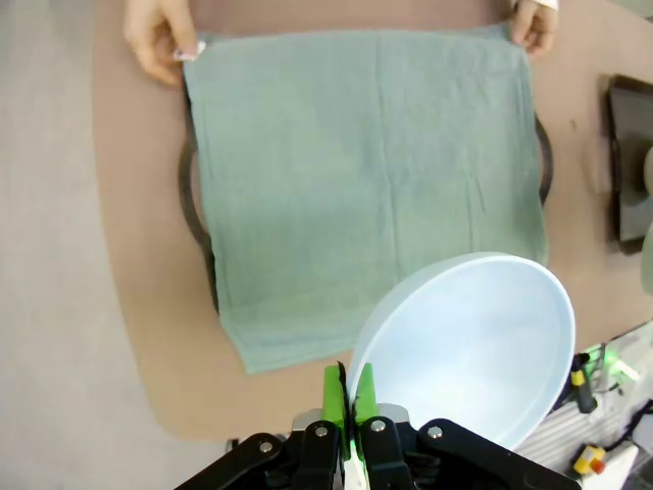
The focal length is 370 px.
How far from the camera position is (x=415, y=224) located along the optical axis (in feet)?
1.33

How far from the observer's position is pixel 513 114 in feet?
1.26

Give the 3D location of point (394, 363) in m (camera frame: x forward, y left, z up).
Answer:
(0.158, -0.033, -0.049)

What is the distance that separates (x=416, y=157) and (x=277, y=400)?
0.33 m

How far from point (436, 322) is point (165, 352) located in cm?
32.8

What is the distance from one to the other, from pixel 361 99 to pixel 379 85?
0.03 m

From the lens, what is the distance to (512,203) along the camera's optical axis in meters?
0.41

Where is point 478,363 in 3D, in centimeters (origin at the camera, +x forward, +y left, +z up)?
(16.5, -7.7, -5.4)

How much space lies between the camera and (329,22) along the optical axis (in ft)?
1.14

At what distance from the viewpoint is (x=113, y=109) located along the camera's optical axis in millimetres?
314

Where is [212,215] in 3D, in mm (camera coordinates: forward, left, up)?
(355, 107, 37)

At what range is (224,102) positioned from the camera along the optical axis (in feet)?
1.09

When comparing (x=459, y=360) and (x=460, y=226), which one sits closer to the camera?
(x=459, y=360)

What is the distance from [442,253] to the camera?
41.2 cm

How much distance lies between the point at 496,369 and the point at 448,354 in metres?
0.03

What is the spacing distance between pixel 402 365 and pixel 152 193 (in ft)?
0.98

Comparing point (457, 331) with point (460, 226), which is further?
point (460, 226)

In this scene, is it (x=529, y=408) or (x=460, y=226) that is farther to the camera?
(x=460, y=226)

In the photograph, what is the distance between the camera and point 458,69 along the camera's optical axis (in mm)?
369

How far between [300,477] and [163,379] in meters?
0.36

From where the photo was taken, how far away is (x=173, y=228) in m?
0.35
